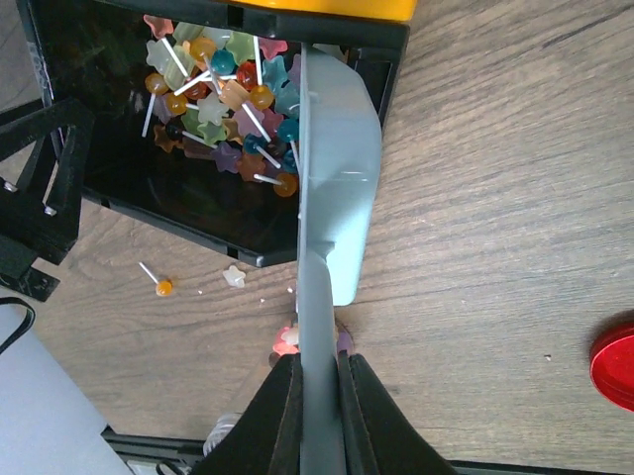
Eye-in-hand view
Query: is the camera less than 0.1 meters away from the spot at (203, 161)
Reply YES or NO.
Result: NO
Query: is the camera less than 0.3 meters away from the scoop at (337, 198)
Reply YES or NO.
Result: YES
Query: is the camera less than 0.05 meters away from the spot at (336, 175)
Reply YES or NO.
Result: NO
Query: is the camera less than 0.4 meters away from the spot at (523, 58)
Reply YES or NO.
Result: YES
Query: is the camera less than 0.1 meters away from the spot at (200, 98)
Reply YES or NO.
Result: NO
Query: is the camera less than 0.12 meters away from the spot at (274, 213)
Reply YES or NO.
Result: NO
